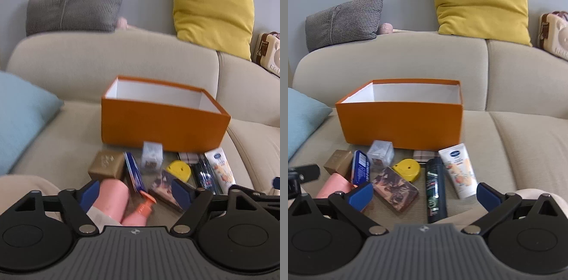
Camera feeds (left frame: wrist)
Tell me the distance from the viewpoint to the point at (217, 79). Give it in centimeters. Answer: 59.4
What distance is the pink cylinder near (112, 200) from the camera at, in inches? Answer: 9.7
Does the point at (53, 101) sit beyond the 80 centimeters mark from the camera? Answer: No.
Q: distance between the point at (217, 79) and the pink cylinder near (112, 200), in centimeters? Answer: 61.6
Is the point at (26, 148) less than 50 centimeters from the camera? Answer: Yes.
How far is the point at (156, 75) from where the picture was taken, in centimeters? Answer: 56.2
